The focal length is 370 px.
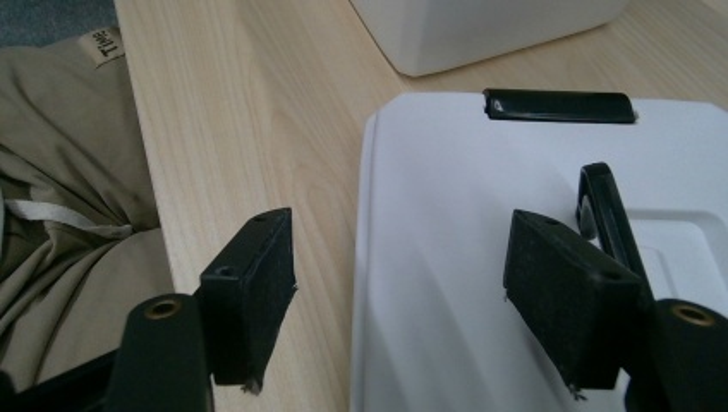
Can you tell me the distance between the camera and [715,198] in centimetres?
15.3

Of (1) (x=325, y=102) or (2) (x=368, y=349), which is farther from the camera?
(1) (x=325, y=102)

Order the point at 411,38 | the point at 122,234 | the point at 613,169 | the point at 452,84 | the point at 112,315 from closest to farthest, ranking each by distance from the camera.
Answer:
the point at 613,169, the point at 411,38, the point at 452,84, the point at 112,315, the point at 122,234

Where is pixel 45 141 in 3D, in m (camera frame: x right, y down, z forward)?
(-0.251, -0.052, 0.292)

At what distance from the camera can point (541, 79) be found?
0.220 m

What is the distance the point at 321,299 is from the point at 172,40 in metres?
0.184

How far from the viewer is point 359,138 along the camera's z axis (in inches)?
7.78

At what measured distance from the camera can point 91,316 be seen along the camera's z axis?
0.242 meters

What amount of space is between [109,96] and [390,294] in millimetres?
314

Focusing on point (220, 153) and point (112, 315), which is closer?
point (220, 153)

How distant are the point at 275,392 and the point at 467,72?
7.67 inches

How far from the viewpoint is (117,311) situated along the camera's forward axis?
245 mm

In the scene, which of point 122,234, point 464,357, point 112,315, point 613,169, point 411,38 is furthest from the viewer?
point 122,234

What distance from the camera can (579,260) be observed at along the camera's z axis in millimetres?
73

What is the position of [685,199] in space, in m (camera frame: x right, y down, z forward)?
(0.133, -0.003, 0.152)

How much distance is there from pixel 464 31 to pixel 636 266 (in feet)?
0.495

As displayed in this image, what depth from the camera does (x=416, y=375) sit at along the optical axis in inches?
4.80

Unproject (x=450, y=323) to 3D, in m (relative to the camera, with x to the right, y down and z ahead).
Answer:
(0.031, 0.040, 0.129)

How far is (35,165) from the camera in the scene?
0.942 ft

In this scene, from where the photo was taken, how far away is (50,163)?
29.1 centimetres

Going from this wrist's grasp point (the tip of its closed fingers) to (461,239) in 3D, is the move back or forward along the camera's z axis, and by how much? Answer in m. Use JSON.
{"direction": "forward", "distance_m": 0.031}

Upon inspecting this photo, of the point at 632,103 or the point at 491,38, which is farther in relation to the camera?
the point at 491,38

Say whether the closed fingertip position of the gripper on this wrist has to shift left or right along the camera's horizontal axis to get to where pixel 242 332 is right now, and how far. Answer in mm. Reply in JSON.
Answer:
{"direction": "left", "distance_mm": 32}

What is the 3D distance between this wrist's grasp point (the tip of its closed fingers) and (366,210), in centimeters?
4.7

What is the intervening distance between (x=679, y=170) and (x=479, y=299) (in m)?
0.108

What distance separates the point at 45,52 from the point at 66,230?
168 mm

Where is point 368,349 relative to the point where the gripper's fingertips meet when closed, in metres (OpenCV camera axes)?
(-0.007, 0.040, 0.014)
